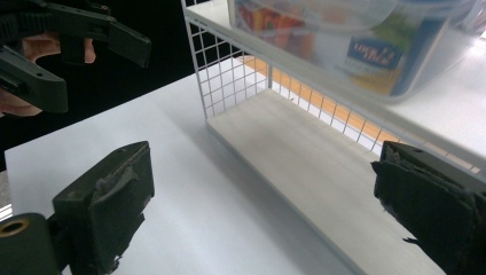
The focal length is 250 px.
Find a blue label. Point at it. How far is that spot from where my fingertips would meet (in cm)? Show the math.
Where the fingertips would meet: at (262, 151), depth ~ 11.2 cm
Blue label: at (375, 52), depth ~ 14.8 cm
Ahead = object depth - fingertip depth = 14.8 - 11.2 = 3.6 cm
Right of the fingertips ~ 7.1 cm
Down from the fingertips ~ -5.8 cm
Total distance = sqrt(ahead**2 + right**2 + down**2) = sqrt(3.6**2 + 7.1**2 + (-5.8)**2) = 9.8 cm
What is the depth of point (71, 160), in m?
0.412
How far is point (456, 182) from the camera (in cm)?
6.3
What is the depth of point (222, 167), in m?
0.386
